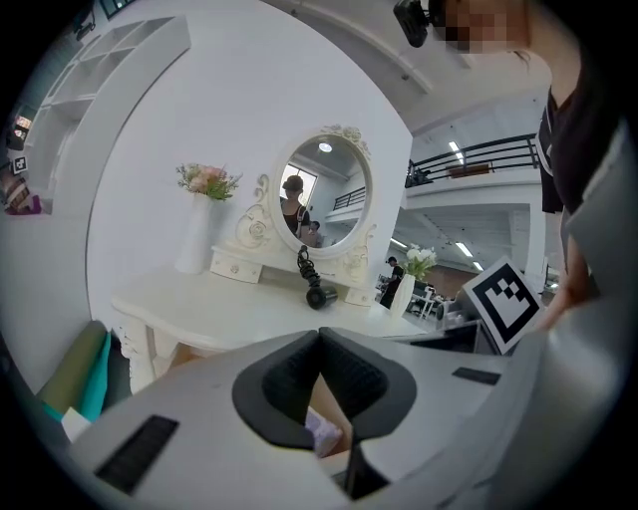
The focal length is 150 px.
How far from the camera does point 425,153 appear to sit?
3392 mm

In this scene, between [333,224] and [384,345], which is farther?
[333,224]

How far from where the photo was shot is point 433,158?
8.346 ft

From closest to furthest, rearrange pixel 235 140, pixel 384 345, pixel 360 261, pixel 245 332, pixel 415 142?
1. pixel 384 345
2. pixel 245 332
3. pixel 235 140
4. pixel 360 261
5. pixel 415 142

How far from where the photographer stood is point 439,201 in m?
2.190

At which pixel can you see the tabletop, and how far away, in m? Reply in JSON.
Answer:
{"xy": [219, 309], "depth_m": 0.282}

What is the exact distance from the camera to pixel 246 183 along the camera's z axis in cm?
54.3

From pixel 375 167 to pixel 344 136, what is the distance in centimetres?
23.4

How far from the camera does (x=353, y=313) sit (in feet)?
1.786

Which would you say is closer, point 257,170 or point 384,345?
point 384,345

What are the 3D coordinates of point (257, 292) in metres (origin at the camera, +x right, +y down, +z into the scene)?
(-0.186, 0.128, 0.447)

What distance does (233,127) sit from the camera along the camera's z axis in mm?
488

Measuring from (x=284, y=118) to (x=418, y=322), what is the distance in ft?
17.645

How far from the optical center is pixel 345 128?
627 millimetres

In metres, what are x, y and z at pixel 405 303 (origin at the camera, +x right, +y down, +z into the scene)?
(0.397, 0.233, 0.602)

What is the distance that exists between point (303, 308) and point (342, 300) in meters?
0.257

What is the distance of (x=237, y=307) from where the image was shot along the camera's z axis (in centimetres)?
32.2

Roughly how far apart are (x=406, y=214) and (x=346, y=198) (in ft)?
10.470
